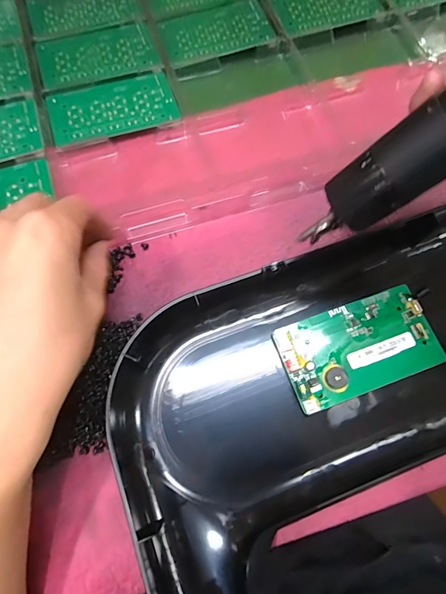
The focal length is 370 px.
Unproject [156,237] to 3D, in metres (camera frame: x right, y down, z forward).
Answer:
(-0.052, -0.047, 0.291)

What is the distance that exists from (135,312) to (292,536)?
0.581 ft

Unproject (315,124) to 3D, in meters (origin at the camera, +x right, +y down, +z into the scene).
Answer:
(0.081, -0.151, 0.325)

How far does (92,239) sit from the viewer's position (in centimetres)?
23.4

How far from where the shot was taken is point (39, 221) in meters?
0.162

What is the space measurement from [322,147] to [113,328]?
0.226 meters

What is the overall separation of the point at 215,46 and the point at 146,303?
0.857 feet

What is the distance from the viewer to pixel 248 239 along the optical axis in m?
0.292

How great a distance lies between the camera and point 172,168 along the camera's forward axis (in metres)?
0.307

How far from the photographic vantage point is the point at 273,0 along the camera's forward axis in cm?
37.3

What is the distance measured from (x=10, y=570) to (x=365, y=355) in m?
0.236

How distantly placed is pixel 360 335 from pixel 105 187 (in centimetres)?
22.4

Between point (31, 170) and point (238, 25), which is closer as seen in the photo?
point (31, 170)

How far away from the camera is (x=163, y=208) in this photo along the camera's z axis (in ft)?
0.975

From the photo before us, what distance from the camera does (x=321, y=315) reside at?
0.874 feet

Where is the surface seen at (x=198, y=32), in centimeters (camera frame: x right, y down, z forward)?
(-2.4, -25.8, 36.2)

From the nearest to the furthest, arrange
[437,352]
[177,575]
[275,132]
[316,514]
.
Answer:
[177,575]
[316,514]
[437,352]
[275,132]

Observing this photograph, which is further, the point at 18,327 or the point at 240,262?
the point at 240,262

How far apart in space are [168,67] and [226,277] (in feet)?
0.700

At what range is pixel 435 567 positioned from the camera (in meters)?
0.368

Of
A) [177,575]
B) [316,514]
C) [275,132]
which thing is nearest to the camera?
[177,575]

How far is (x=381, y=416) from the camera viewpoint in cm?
31.6

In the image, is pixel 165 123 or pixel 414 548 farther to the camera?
pixel 414 548
